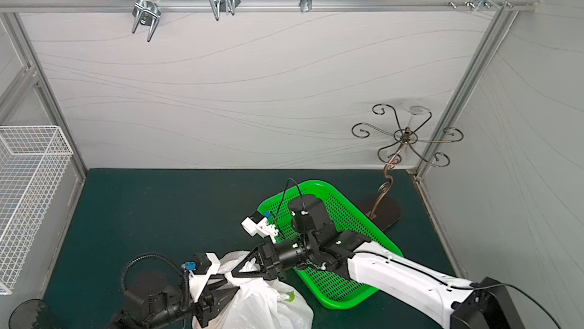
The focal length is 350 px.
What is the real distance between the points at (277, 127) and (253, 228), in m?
0.51
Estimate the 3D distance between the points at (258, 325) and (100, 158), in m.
0.82
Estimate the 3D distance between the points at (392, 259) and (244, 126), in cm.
70.5
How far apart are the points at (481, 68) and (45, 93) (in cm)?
119.3
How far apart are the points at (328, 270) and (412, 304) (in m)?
0.14
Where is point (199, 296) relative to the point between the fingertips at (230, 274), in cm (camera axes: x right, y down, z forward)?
-5.6, 2.8, -6.5
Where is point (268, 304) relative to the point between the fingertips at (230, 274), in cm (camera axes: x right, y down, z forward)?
7.4, 5.1, -3.3
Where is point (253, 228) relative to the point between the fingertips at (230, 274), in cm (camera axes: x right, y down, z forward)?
4.8, -9.3, 2.4
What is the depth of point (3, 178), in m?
0.78
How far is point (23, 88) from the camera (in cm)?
88.0
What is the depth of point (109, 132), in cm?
113.6
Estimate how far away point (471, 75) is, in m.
0.97
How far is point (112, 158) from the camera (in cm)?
122.7
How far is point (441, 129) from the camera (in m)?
1.12
